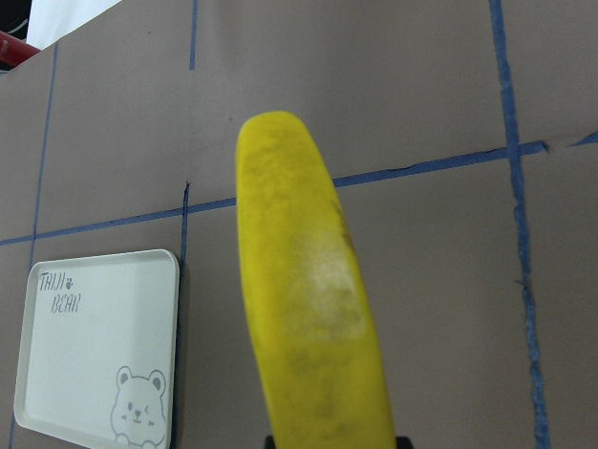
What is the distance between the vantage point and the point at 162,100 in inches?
25.87

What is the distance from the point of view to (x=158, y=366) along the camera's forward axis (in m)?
0.566

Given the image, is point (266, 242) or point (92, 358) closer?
point (266, 242)

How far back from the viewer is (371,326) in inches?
5.23

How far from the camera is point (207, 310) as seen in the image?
1.764 ft

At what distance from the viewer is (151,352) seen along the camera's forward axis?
577 mm

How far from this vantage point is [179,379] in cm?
54.6

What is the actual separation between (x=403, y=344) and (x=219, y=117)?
1.208 ft

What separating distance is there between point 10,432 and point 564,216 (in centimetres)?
88.3

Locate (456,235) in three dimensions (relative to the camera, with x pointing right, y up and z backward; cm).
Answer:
(13.8, -1.0, -38.7)

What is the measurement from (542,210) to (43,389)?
751 mm

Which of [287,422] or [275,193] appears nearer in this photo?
[287,422]

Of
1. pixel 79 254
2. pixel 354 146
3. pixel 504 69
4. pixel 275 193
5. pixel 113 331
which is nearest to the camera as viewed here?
pixel 275 193

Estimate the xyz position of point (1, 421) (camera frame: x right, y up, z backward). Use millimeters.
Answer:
(-522, -346, -768)

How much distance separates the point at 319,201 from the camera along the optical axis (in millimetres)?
147

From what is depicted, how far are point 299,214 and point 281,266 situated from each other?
0.73 inches

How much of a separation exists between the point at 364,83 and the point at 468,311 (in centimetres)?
25.2

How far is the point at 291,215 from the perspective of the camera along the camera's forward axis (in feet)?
0.469

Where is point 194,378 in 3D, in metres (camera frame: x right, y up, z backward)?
(-0.126, -0.186, -0.532)

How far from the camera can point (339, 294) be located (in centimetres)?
13.1

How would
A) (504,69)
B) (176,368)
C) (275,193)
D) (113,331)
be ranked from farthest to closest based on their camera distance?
(113,331), (176,368), (504,69), (275,193)

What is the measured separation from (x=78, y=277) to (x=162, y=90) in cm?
32.5

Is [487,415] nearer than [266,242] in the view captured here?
No
